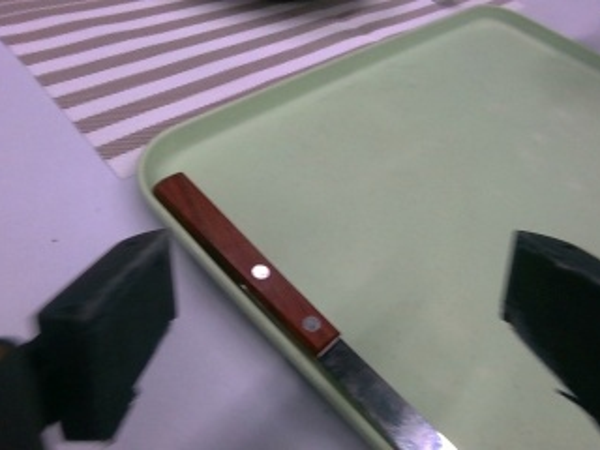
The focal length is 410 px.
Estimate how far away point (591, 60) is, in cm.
34.7
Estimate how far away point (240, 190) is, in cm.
19.6
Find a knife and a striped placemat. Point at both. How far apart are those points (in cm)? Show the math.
Knife: at (379, 404), depth ≈ 13.9 cm
Striped placemat: at (135, 62), depth ≈ 24.5 cm
Gap in the image plane ≈ 20.4 cm
Depth gap = 24.5 − 13.9 = 10.6 cm
Total distance = √(gap in the image plane² + depth gap²) = √(20.4² + 10.6²) = 23.0 cm
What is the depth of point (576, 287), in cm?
7.3
